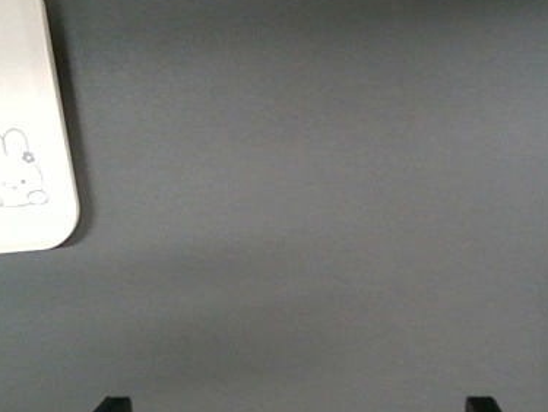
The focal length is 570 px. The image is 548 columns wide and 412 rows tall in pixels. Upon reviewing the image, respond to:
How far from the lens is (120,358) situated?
0.50 metres

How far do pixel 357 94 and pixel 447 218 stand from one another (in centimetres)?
11.9

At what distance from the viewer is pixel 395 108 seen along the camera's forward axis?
0.43 metres

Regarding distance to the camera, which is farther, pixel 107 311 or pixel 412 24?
pixel 107 311

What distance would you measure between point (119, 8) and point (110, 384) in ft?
1.03

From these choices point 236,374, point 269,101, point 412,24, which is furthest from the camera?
point 236,374

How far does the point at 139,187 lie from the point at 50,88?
0.341 feet

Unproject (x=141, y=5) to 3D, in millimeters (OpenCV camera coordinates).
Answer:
(-101, -155, 449)

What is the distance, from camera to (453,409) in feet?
1.49

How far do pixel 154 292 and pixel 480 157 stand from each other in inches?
11.29

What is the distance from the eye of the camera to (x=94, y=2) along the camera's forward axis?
0.46 metres

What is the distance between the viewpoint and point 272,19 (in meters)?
0.43

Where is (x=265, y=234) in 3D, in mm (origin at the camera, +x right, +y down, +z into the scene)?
(-6, 23, 459)

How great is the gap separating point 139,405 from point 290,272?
0.18m

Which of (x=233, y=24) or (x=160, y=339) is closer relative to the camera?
(x=233, y=24)

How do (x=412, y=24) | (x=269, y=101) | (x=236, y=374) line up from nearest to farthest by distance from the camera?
(x=412, y=24)
(x=269, y=101)
(x=236, y=374)

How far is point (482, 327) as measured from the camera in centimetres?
44.0

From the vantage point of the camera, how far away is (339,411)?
47.2cm

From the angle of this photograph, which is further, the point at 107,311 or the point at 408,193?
the point at 107,311

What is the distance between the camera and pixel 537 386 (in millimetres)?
440

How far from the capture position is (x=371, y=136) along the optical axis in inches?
17.03

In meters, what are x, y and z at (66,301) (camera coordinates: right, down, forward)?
(-0.176, 0.082, 0.499)

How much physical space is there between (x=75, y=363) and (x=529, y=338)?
386 mm
